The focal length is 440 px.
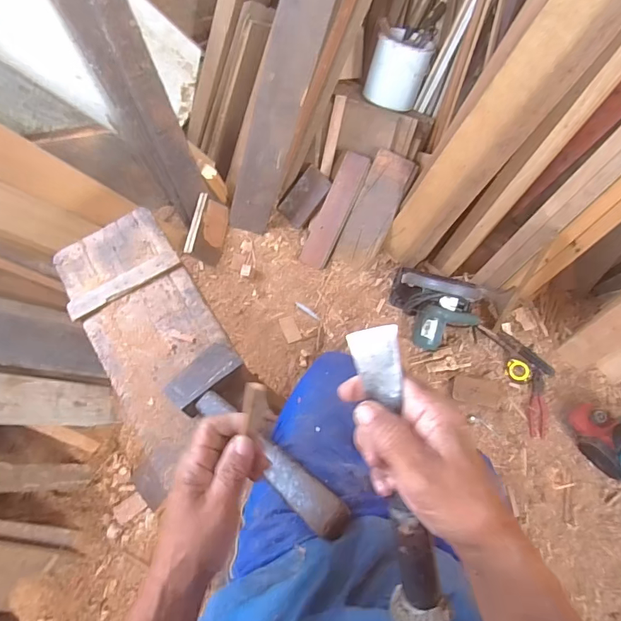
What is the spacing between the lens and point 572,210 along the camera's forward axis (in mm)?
1040

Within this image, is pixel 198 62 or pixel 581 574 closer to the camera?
pixel 581 574

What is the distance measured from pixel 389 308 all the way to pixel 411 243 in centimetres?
21.6

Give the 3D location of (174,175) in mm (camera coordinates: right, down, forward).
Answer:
(-391, -392, 1259)

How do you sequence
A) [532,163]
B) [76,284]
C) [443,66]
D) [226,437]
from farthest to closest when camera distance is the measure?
[443,66] → [532,163] → [76,284] → [226,437]

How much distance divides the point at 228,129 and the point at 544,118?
2.911 ft

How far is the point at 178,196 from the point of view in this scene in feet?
4.297

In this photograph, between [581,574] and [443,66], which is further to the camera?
[443,66]

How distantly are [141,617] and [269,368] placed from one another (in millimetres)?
941

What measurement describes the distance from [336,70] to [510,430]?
3.685 feet

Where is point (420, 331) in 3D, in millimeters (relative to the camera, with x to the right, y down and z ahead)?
(334, 61, 1310)

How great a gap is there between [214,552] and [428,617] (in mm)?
174

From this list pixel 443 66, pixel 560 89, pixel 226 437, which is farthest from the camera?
pixel 443 66

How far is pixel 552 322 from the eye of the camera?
135.4 centimetres

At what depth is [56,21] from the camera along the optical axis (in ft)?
3.560

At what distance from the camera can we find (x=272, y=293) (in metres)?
1.375

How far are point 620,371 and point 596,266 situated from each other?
324 millimetres

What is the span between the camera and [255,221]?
1.376 meters

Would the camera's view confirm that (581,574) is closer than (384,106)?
Yes

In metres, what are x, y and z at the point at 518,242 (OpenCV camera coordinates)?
(0.589, -0.196, 1.204)

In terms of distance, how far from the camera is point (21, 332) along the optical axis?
1.031 m

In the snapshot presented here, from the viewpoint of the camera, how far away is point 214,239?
4.443 feet

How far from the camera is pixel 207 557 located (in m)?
0.351
